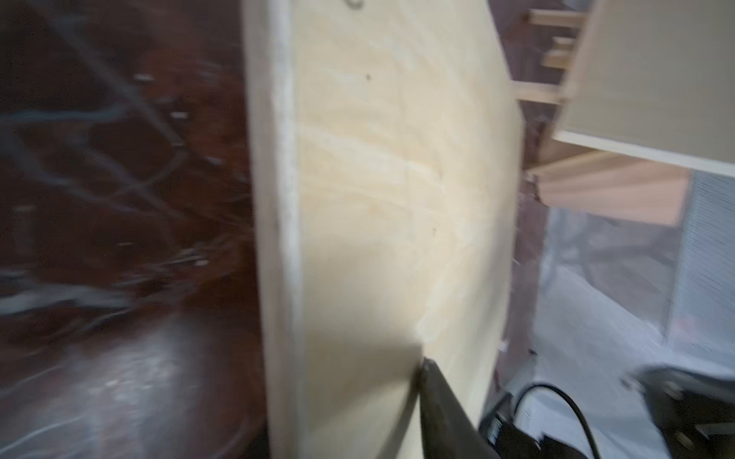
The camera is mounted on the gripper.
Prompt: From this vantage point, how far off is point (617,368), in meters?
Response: Roughly 0.565 meters from the viewpoint.

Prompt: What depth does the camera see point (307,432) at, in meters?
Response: Looks like 0.058 meters.

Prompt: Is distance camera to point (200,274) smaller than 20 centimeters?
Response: yes

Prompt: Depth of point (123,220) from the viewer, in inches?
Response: That's 3.9 inches.

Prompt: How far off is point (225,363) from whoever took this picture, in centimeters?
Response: Its depth is about 13.2 centimeters.

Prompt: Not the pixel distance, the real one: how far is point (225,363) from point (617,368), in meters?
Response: Estimated: 0.794 meters.

